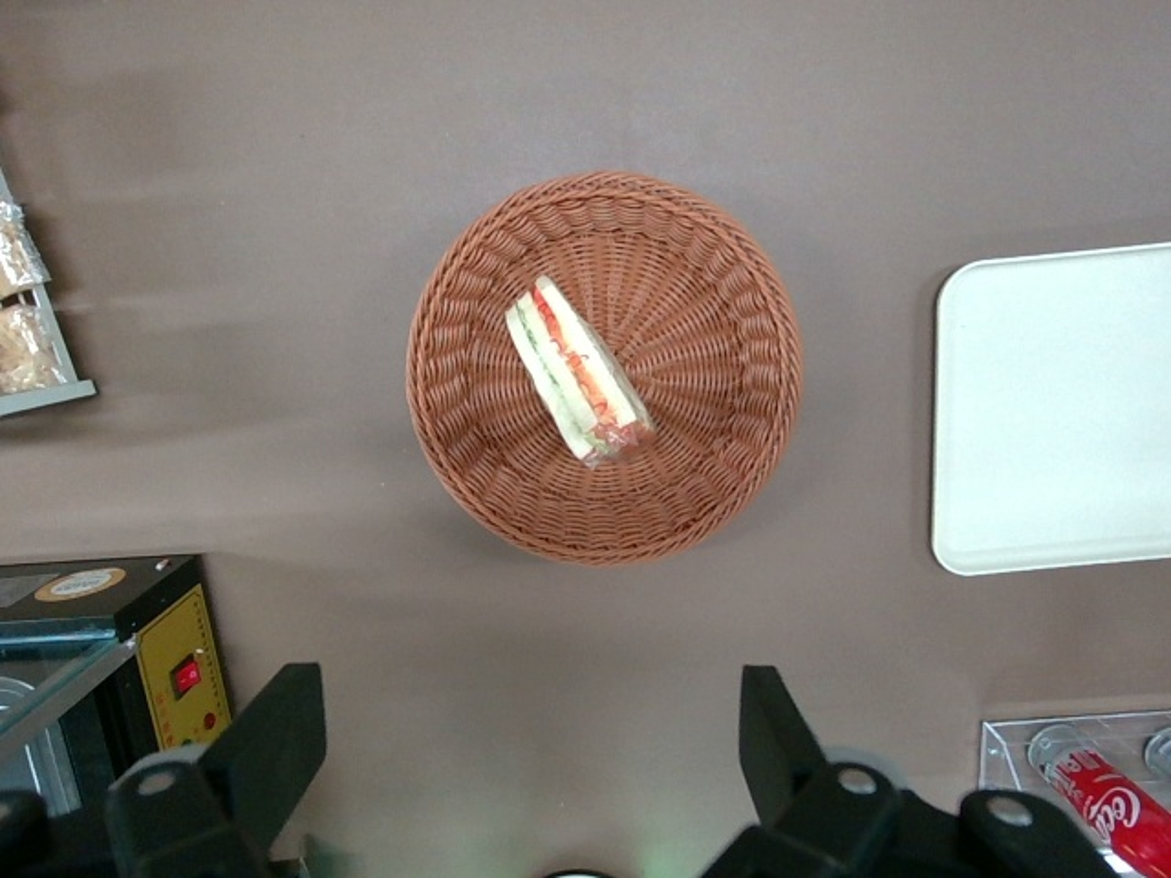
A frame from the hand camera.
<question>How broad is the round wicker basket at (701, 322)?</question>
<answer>290mm</answer>
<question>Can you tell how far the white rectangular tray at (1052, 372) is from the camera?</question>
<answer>576mm</answer>
